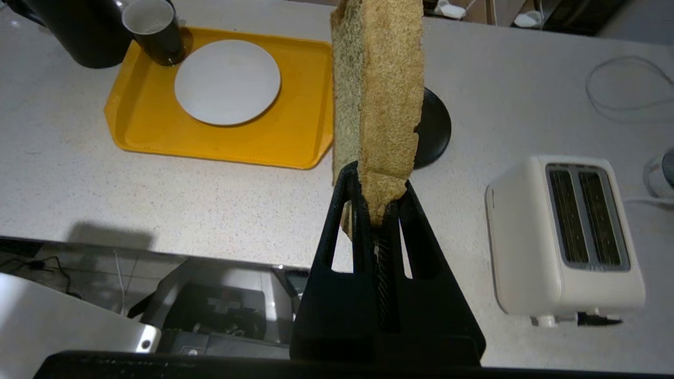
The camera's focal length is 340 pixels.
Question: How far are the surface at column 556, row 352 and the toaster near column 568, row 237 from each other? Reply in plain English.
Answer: Around 23.0 cm, point to point.

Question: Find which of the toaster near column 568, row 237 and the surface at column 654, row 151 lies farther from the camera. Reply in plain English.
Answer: The surface at column 654, row 151.

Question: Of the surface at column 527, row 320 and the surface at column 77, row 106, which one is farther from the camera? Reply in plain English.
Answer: The surface at column 77, row 106.

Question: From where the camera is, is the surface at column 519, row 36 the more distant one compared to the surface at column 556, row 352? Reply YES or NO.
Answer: YES

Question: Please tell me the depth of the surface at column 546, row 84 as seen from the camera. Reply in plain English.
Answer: The depth is 73.6 cm.

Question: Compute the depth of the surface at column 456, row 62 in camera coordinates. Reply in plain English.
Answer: Roughly 74.0 cm from the viewpoint.

